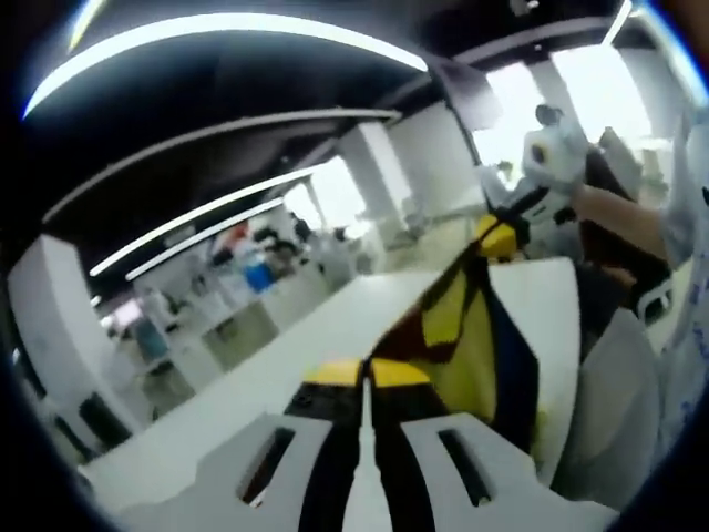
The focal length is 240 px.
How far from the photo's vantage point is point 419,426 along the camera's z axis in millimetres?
55

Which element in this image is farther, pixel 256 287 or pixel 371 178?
pixel 371 178

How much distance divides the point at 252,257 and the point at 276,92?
408.4 centimetres

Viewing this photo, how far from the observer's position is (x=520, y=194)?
0.761ft

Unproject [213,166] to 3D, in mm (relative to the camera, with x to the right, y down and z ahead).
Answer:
(-2421, -1524, 3018)

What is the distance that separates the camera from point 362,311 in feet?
3.302

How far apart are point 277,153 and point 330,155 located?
1528mm

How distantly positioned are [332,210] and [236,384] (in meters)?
5.082

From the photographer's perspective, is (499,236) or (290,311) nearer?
(499,236)

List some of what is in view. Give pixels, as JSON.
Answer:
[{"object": "grey chair", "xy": [615, 410]}, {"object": "garment", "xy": [471, 344]}]

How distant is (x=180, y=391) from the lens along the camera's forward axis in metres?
2.174

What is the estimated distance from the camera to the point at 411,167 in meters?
4.599

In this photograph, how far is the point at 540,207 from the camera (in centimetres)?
20.2

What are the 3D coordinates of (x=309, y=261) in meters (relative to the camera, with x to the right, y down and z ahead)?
(-0.632, -0.010, 2.707)

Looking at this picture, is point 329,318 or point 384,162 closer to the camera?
point 329,318

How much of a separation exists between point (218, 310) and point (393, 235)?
307.1cm

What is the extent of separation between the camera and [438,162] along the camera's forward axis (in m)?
4.267

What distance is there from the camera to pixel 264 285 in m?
2.407
